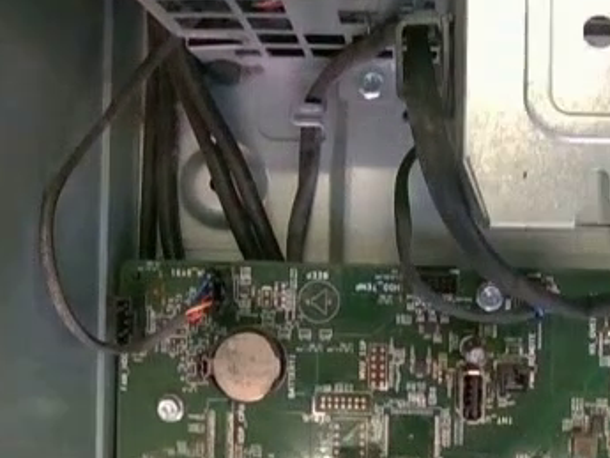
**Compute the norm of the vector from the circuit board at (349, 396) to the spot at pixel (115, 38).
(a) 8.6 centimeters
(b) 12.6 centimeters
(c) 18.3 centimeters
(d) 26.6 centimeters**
b

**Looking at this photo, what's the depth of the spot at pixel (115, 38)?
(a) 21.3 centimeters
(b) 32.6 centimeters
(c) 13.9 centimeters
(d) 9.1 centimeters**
a

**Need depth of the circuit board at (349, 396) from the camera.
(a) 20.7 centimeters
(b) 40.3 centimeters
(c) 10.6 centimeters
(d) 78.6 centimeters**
a

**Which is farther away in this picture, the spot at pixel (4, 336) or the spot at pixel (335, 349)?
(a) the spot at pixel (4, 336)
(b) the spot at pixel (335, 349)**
b

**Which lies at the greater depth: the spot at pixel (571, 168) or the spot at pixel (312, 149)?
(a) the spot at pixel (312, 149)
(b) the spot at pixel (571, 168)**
a

